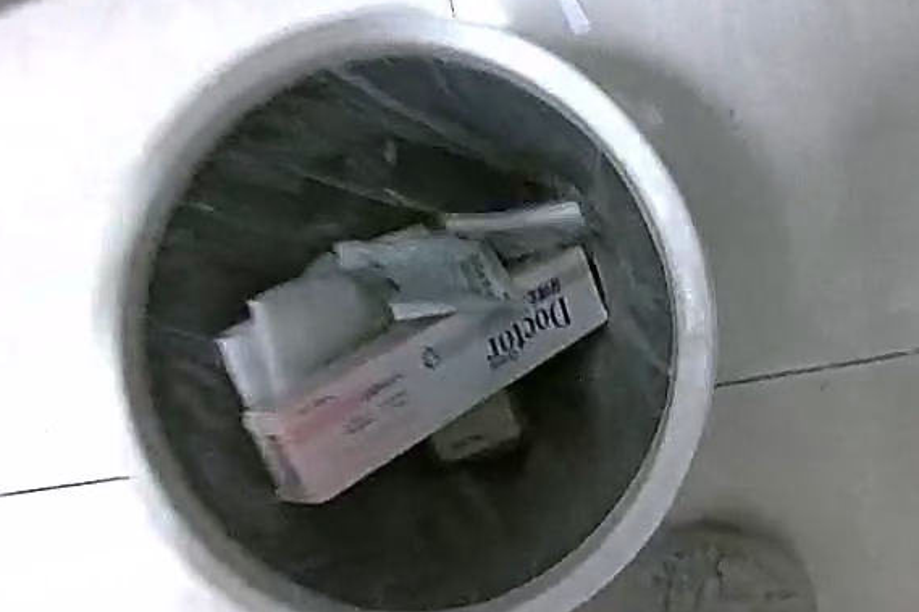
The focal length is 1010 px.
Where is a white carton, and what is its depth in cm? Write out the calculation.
Pixel: (422, 373)
Opposite edges: (406, 325), (457, 415)
Size in pixels = sqrt((457 - 406)^2 + (415 - 325)^2) = 103 px
Physical size ≈ 4.7 cm
Depth = focal length * physical size / size in pixels = 1010 * 4.7 / 103 = 46.1 cm
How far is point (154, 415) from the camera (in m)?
0.403
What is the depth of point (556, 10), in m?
0.612
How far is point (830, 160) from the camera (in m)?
0.601
